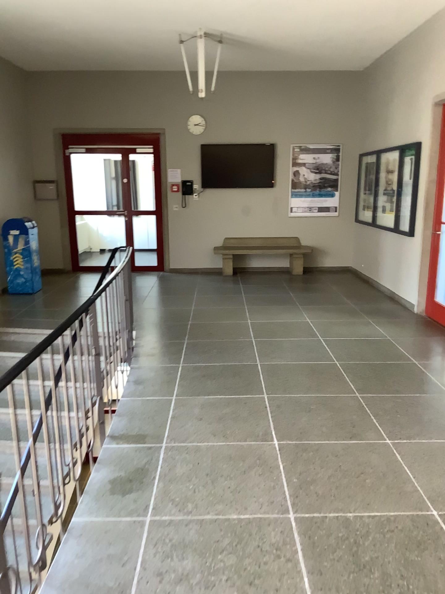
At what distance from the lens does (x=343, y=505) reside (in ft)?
7.92

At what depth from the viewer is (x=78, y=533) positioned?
2.24 m

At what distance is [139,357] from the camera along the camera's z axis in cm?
455

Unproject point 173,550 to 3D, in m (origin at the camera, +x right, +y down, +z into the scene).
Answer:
(-0.21, 1.13, 2.14)

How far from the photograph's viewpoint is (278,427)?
3199 millimetres

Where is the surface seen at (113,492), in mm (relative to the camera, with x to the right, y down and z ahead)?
(-561, 1045, 2559)

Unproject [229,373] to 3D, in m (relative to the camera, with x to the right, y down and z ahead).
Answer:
(0.07, 0.70, 4.14)

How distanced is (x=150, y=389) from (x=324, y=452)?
1513mm

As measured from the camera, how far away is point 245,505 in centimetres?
242

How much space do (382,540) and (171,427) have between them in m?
1.51

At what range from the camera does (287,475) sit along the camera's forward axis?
267cm

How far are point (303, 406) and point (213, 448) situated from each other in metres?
0.82

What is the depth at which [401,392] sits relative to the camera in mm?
3682

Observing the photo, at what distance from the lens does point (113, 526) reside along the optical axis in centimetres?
229

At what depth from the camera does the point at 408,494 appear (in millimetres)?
2488
